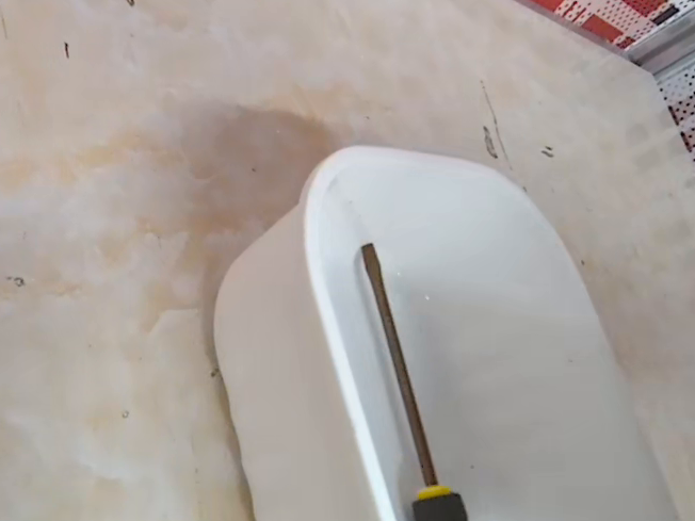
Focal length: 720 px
Q1. distance camera the point at (274, 83)
A1. approximately 37.5 centimeters

Q2. Which one is farther, camera-wise: the point at (594, 256) or the point at (539, 285)?
A2. the point at (594, 256)

Q3. Along the viewing direction, how far away is the point at (81, 242)?
A3. approximately 24.3 centimeters

Q4. Length of the straight line joining the point at (539, 285) and the point at (242, 213)?
A4. approximately 13.1 centimeters

